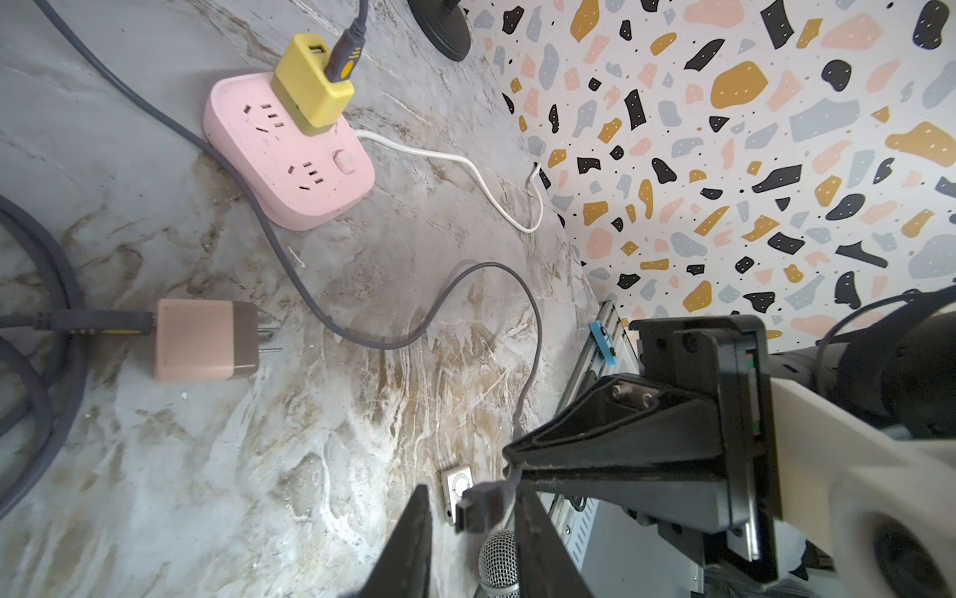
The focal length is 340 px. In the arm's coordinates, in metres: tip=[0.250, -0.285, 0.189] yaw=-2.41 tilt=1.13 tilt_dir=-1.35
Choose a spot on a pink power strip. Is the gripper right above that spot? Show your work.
Pink power strip: at (310, 177)
Spot straight below the gripper: (458, 500)
Error right in the image ≈ -0.027 m
Error up in the image ≈ 0.193 m
Image right, in the arm's axes = (cos(yaw), sin(yaw)) = (cos(-2.41), sin(-2.41)) = (-0.744, -0.668)
Image up, in the arm's axes = (-sin(yaw), cos(yaw)) = (0.668, -0.744)
Move = error right × image right + error up × image up = -0.027 × (-0.744, -0.668) + 0.193 × (0.668, -0.744) = (0.149, -0.126) m
Goal = tip + move = (0.250, -0.285) + (0.149, -0.126) = (0.399, -0.411) m
Length of the move = √(0.149² + (-0.126)²) = 0.195 m
Lined up (within 0.02 m)? 0.195 ≥ 0.02, so no
